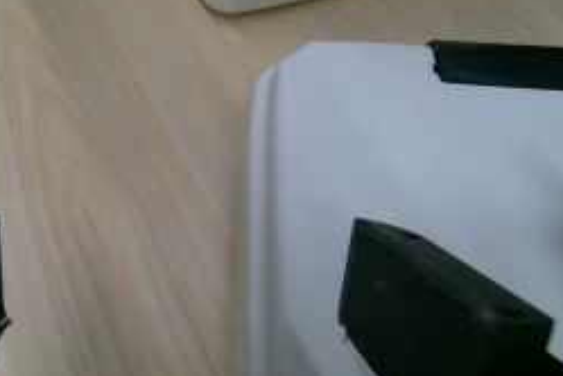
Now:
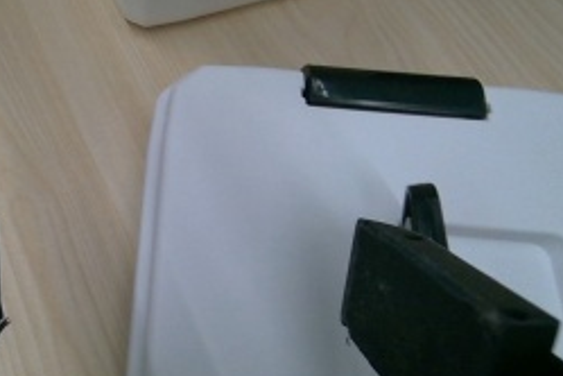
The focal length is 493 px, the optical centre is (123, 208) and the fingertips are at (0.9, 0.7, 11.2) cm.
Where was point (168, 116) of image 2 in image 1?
[273, 96]
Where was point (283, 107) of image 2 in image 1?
[413, 84]
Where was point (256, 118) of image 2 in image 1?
[382, 97]
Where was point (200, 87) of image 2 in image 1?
[310, 63]
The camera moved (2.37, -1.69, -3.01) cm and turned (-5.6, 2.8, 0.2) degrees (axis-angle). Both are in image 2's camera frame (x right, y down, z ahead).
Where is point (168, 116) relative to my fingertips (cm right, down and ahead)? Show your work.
In image 1: (273, 96)
Lens distortion: small
Corrected for the turn = (273, 96) rotated by (5.6, -2.8, -0.2) degrees = (250, 45)
Disparity in x = 250 - 168 = 82 px
Pixels from centre = 250 - 123 = 127 px
Depth = (focal length * move right - pixels from centre * move ahead) / disparity = (493 * 2.37 - 127 * (-3.01)) / 82 = (1168.41 - (-382.27)) / 82 = 1550.68 / 82 = 18.9 cm
Right of the camera = (x - centre x) * depth / focal length = (168 - 123) * 18.9 / 493 = 1.7 cm
Down from the camera = (y - centre y) * depth / focal length = (116 - 208) * 18.9 / 493 = -3.5 cm
From the fingertips = (right, down, depth) - fingertips = (1.7, -3.5, 18.9) - (0.9, 0.7, 11.2) = (0.8, -4.2, 7.7) cm
Between the fingers? no
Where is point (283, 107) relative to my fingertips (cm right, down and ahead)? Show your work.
In image 1: (413, 84)
Lens distortion: small
Corrected for the turn = (413, 84) rotated by (5.6, -2.8, -0.2) degrees = (389, 35)
Disparity in x = 389 - 283 = 106 px
Pixels from centre = 389 - 123 = 266 px
Depth = (focal length * move right - pixels from centre * move ahead) / disparity = (493 * 2.37 - 266 * (-3.01)) / 106 = (1168.41 - (-800.66)) / 106 = 1969.07 / 106 = 18.6 cm
Right of the camera = (x - centre x) * depth / focal length = (283 - 123) * 18.6 / 493 = 6.0 cm
Down from the camera = (y - centre y) * depth / focal length = (107 - 208) * 18.6 / 493 = -3.8 cm
From the fingertips = (right, down, depth) - fingertips = (6.0, -3.8, 18.6) - (0.9, 0.7, 11.2) = (5.1, -4.5, 7.4) cm
Between the fingers? no
